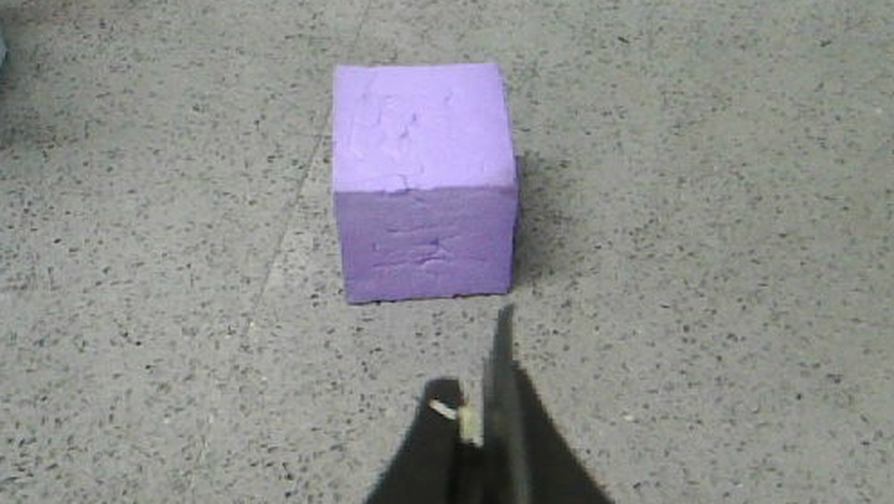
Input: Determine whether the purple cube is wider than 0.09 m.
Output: No.
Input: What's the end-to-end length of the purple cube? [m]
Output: Around 0.080 m.
